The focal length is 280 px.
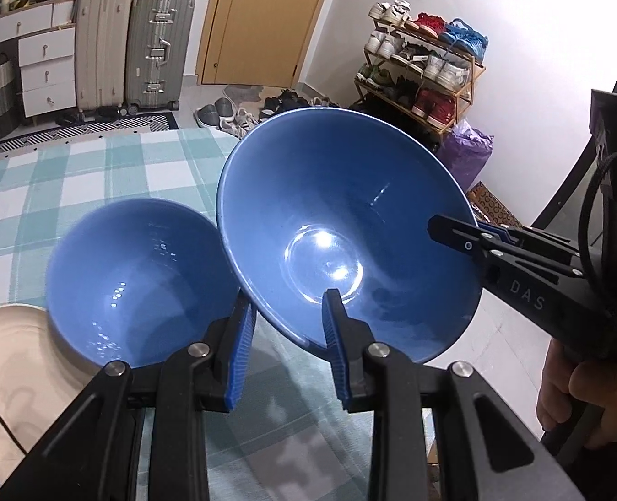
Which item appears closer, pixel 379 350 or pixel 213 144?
pixel 379 350

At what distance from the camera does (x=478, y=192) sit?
1.702 metres

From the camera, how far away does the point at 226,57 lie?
7.021 ft

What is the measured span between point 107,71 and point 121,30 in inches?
10.82

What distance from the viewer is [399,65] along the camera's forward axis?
1.534 meters

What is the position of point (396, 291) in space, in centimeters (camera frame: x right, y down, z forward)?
(6.6, 3.1, 20.3)

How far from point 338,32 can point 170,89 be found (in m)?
1.881

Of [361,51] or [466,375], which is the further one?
[361,51]

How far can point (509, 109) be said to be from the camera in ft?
4.446

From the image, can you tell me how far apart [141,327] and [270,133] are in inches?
10.64

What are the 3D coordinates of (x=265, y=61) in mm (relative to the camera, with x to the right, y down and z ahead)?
(-410, -1918, 2363)

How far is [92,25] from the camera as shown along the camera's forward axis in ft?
2.692

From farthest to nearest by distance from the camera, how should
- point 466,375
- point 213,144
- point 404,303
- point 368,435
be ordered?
point 213,144, point 368,435, point 404,303, point 466,375

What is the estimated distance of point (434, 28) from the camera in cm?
131.0

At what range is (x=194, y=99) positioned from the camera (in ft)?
6.511

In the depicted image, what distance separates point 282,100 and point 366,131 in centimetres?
224.9

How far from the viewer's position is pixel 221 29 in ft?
6.146

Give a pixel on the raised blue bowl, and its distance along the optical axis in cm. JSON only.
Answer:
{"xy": [342, 228], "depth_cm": 22.6}
